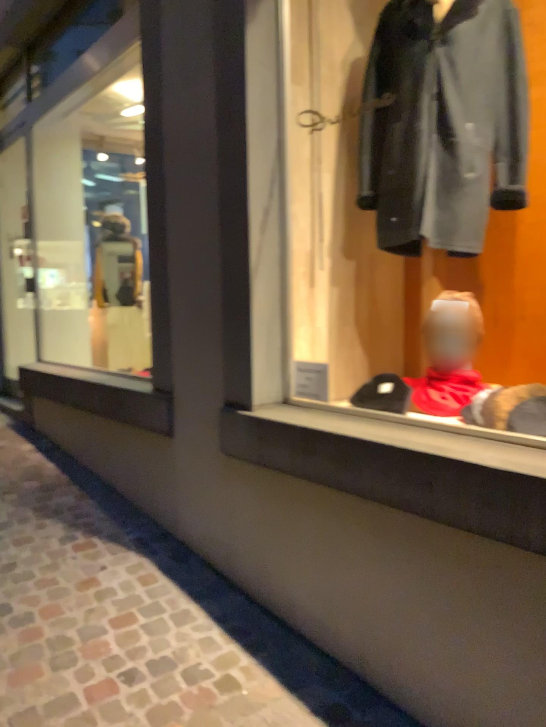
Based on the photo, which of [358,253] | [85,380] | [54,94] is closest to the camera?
[358,253]

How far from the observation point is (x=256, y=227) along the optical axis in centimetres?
212

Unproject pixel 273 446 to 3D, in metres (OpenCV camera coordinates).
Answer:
(0.00, 0.31, 2.09)

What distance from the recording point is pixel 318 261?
2428 millimetres

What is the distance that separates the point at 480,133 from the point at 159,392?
1.67m

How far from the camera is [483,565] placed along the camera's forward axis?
4.85 feet

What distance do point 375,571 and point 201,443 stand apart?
3.17 feet

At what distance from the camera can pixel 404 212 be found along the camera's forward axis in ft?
7.07

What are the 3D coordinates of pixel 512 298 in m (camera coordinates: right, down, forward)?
(0.93, -0.22, 2.37)

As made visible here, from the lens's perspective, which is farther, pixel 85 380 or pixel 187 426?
pixel 85 380

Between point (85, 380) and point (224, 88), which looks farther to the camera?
point (85, 380)

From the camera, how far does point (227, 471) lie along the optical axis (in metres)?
2.36

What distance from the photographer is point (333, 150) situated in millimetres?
2426

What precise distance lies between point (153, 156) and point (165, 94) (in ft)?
0.86

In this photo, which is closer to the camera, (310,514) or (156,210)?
(310,514)

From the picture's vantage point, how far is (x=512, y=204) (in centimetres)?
228

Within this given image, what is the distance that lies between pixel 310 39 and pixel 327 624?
82.2 inches

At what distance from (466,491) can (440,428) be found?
0.82ft

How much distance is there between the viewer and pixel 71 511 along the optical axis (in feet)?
9.75

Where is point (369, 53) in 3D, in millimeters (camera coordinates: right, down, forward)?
(363, -1120, 2266)

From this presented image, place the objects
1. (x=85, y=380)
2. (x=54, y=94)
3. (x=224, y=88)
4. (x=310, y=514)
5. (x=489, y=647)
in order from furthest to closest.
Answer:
(x=54, y=94), (x=85, y=380), (x=224, y=88), (x=310, y=514), (x=489, y=647)

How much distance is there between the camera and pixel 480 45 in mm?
2121

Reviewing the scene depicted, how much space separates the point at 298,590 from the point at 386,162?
156 cm
